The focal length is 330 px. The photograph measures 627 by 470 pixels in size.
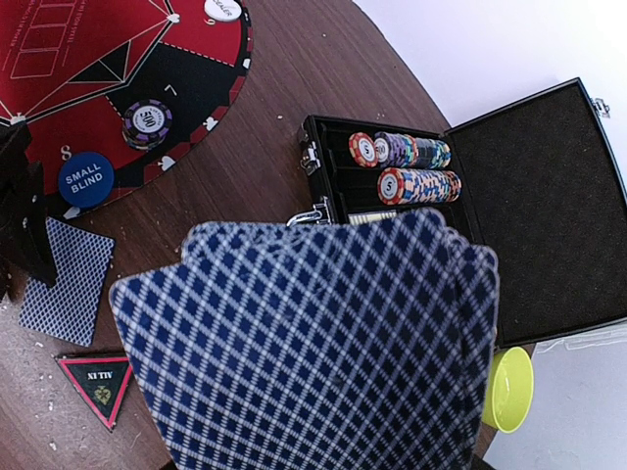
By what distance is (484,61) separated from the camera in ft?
1.359

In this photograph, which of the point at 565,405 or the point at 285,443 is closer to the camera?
the point at 285,443

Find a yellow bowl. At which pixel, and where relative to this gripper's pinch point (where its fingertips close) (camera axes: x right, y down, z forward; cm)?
(509, 390), offset (26.4, 16.4, 28.0)

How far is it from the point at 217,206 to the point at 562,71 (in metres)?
0.478

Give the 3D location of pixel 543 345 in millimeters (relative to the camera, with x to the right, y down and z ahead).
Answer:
(441, 222, 523)

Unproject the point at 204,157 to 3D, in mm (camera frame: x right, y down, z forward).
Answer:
(-102, -67, 281)

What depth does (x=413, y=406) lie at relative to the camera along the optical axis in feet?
0.173

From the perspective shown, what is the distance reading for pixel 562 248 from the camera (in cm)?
32.5

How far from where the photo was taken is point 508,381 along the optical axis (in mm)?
374

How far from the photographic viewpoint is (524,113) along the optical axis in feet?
1.137

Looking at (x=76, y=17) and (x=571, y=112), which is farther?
(x=571, y=112)

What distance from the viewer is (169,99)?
27.5 centimetres

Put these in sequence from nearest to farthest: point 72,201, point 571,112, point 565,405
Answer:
point 72,201 → point 571,112 → point 565,405

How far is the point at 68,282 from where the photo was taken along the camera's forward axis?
0.653 ft

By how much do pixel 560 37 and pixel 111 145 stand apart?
550 mm

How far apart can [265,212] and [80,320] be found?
7.18 inches

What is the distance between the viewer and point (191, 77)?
29.2 cm

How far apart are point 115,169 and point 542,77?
1.751 feet
